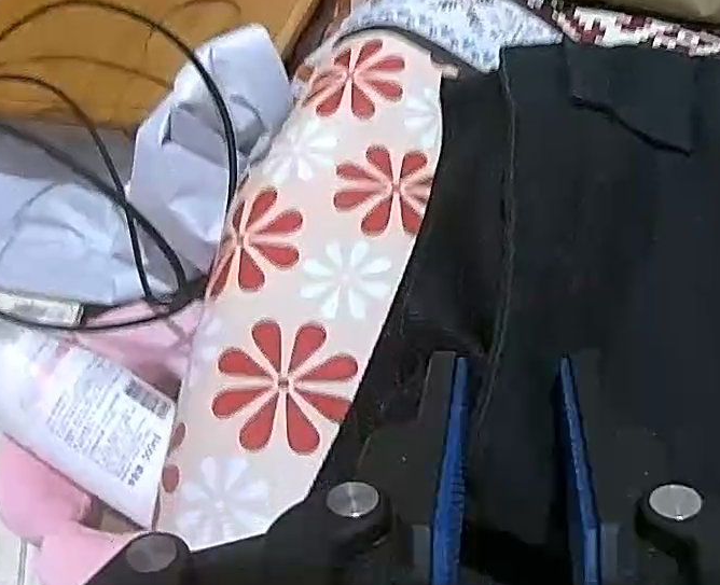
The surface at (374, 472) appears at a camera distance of 9.0cm.
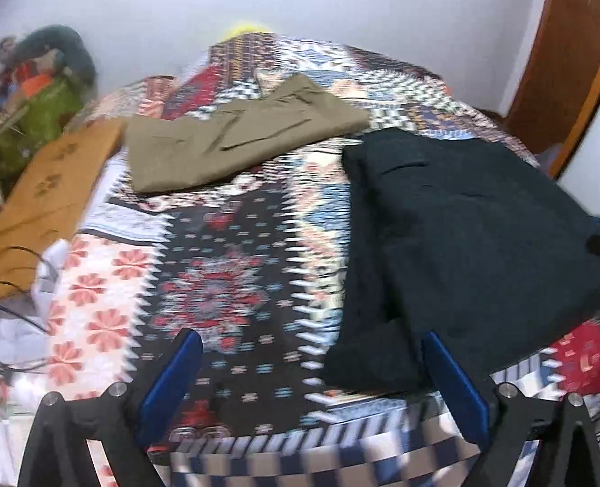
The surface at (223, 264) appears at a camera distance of 23.5cm.
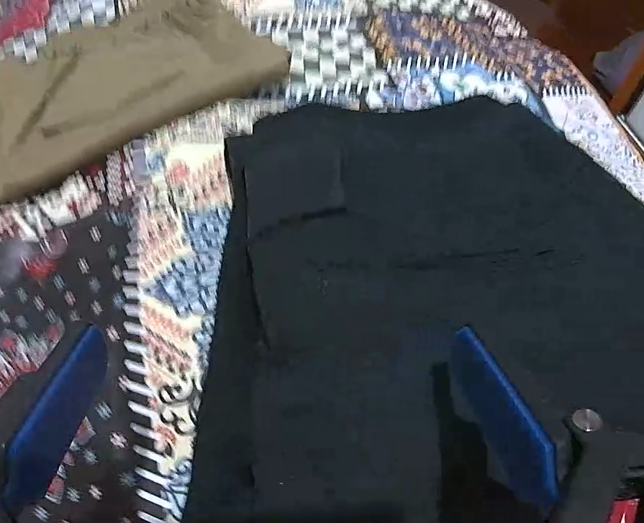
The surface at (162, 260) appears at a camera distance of 21.8cm.
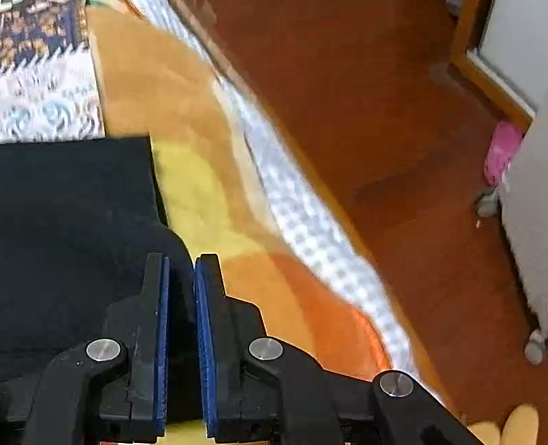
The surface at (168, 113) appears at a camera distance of 28.2cm.
